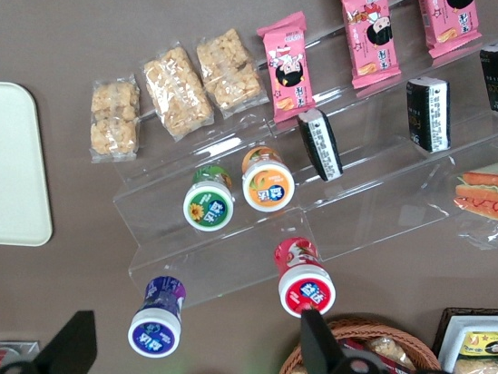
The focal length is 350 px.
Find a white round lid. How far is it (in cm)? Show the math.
Position in the image: (210, 215)
Opposite edges: (208, 181), (208, 231)
Apparent span = 231 − 181 = 50 px
True span ≈ 5.7 cm
Distance = focal length × true span ÷ apparent span = 350 × 5.7 ÷ 50 = 39.9 cm
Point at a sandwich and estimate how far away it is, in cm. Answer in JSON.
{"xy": [483, 194], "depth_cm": 35.9}
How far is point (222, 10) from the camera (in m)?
0.465
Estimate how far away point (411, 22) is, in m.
0.456
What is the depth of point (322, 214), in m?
0.510
